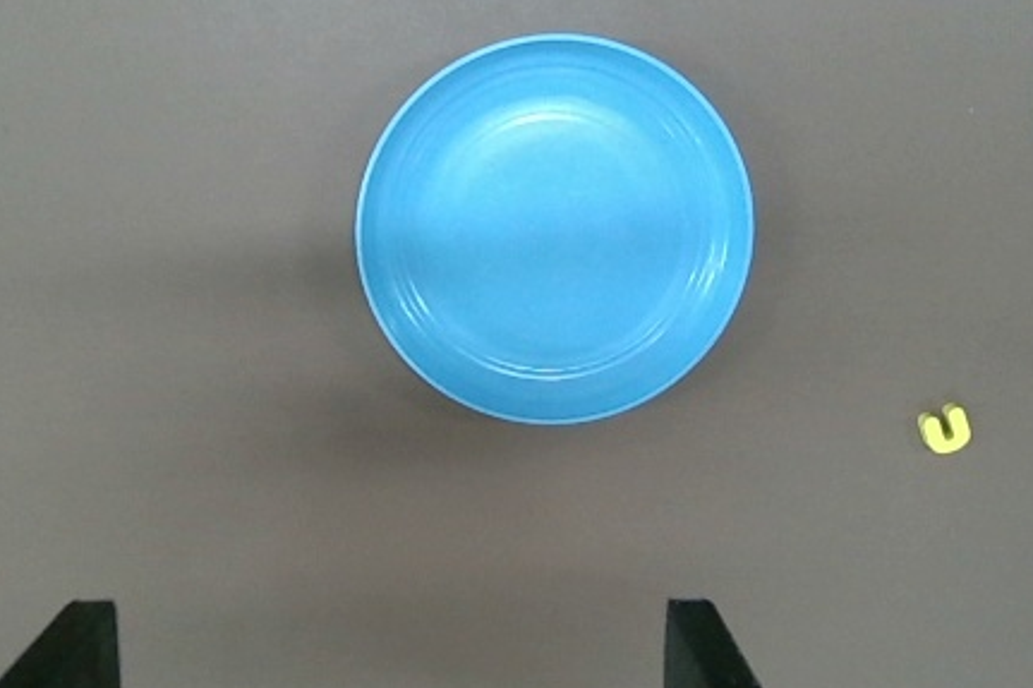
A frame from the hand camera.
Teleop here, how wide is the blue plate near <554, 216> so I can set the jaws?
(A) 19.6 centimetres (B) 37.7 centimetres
A
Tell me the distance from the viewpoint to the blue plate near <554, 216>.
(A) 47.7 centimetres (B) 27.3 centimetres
A
